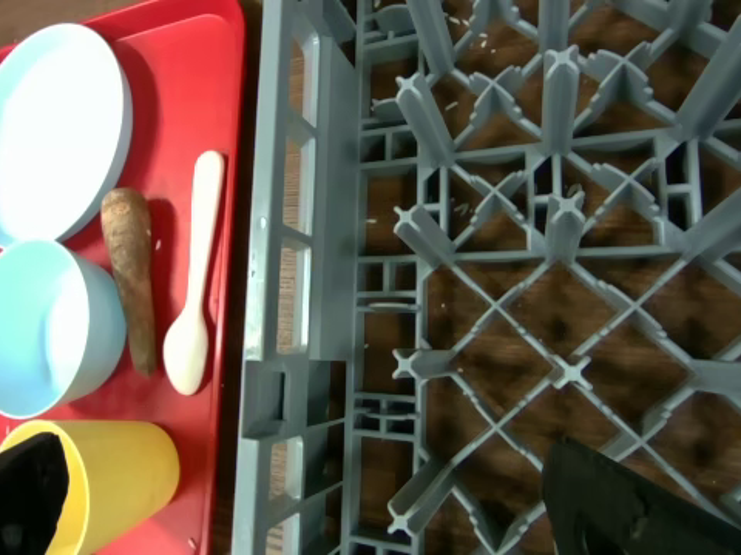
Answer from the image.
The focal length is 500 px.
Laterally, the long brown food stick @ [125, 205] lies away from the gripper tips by 12 centimetres to the left.
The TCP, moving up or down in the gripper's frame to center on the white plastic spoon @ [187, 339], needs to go 10 centimetres down.
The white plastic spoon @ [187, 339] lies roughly 23 centimetres from the fingertips.
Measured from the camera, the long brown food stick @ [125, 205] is 33 centimetres away.
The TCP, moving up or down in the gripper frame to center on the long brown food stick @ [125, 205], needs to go 2 centimetres down.
